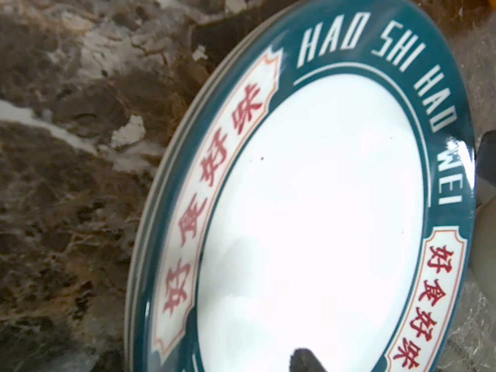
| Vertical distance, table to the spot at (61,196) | 0 cm |
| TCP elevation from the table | 3 cm |
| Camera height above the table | 10 cm |
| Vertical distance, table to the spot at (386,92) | 2 cm |
